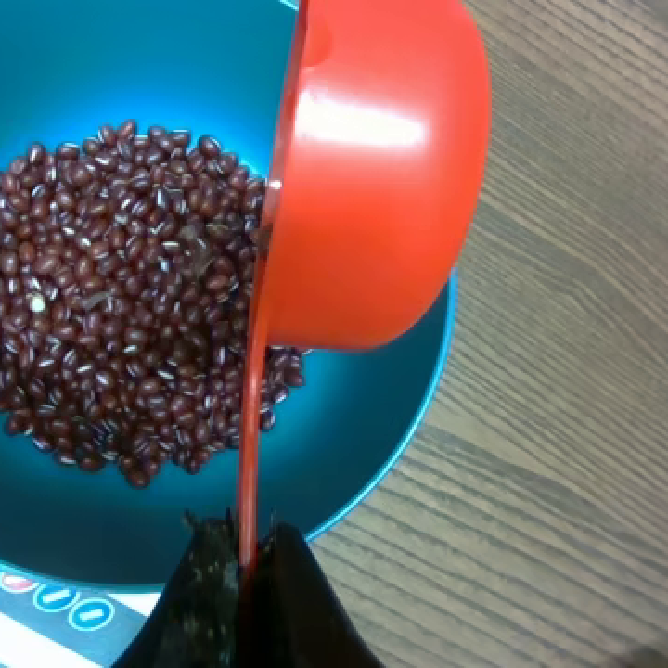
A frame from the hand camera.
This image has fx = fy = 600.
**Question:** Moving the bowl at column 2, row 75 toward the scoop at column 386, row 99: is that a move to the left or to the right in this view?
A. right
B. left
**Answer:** A.

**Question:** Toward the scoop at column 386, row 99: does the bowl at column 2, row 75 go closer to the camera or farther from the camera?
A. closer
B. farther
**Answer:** A.

